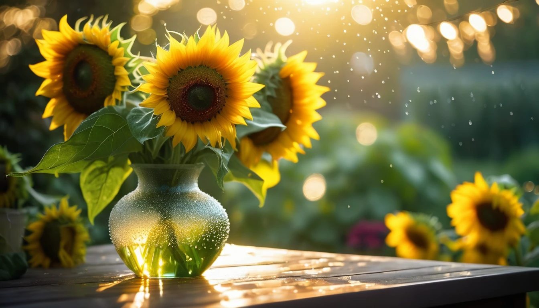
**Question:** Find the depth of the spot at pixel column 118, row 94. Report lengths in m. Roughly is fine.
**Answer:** The photo places the spot at pixel column 118, row 94 at a depth of 1.3 m.

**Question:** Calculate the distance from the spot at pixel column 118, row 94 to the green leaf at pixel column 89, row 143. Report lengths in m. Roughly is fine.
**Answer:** The estimated distance from the green leaf at pixel column 89, row 143 to the spot at pixel column 118, row 94 is 0.1 m.

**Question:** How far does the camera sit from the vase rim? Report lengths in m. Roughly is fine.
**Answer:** The scene depth at the vase rim is 1.3 m.

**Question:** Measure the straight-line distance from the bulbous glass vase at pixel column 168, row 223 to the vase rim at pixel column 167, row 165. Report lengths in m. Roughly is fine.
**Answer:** From the bulbous glass vase at pixel column 168, row 223 to the vase rim at pixel column 167, row 165 it is 0.1 m.

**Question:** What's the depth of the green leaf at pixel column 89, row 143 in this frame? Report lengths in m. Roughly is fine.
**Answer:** The distance between the camera and the green leaf at pixel column 89, row 143 comes out to 1.2 m.

